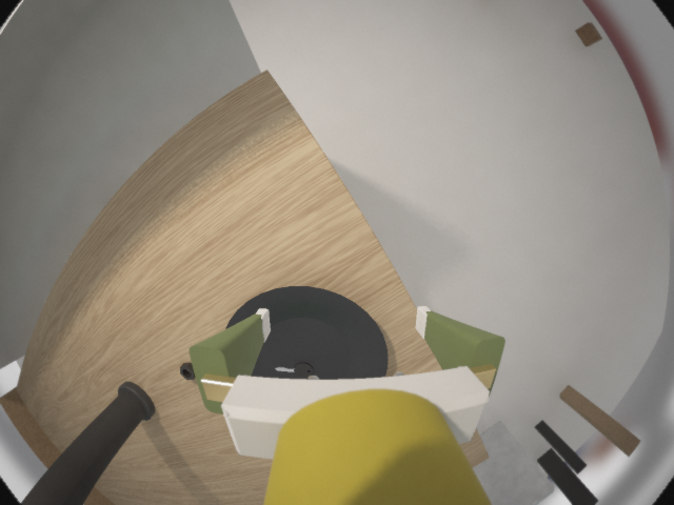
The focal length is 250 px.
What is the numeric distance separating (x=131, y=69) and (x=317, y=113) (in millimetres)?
879

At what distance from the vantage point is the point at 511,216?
1.092m

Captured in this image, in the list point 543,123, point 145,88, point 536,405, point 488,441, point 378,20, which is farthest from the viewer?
point 536,405

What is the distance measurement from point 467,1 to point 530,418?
3.175 meters

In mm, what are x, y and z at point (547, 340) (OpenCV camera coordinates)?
(1434, 600, 1220)

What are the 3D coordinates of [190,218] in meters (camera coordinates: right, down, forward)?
(-0.199, -0.046, 0.299)

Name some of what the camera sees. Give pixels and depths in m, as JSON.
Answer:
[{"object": "nut", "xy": [186, 372], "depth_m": 0.323}, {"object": "plate", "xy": [316, 335], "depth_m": 0.323}, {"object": "key", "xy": [299, 369], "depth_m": 0.326}]

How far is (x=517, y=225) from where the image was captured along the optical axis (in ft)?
3.611

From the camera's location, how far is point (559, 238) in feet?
3.696

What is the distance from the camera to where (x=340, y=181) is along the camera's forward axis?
30.2 cm

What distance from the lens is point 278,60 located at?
94.2cm

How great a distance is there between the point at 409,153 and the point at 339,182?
0.873 meters

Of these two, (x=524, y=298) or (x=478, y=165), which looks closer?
(x=478, y=165)

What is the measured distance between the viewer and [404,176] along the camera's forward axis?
104.6cm

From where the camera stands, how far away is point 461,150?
103.9cm

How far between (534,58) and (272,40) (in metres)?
1.699

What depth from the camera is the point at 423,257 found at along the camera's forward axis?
1.097m

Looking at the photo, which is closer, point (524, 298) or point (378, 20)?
point (378, 20)
